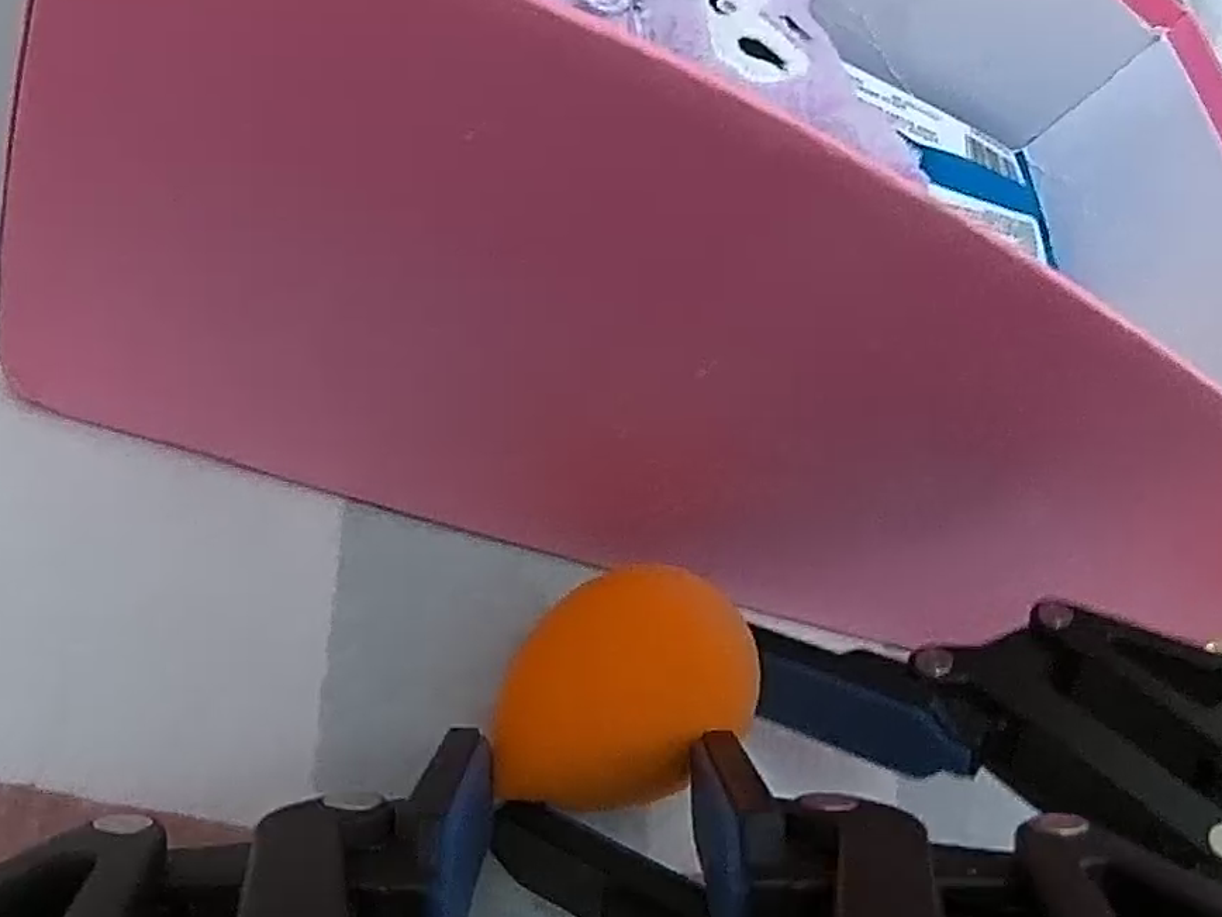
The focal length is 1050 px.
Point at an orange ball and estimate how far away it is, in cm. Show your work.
Location: (642, 661)
Edges: (503, 687), (759, 687)
Apparent span = 759 − 503 = 256 px
True span ≈ 3.9 cm
Depth = focal length × true span ÷ apparent span = 1050 × 3.9 ÷ 256 = 16.0 cm
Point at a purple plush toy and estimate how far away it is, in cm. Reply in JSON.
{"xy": [735, 19], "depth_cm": 23.8}
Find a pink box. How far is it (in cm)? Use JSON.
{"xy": [352, 216], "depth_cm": 12.0}
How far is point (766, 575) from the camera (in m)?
0.21
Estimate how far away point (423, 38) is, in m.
0.10
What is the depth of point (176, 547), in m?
0.17
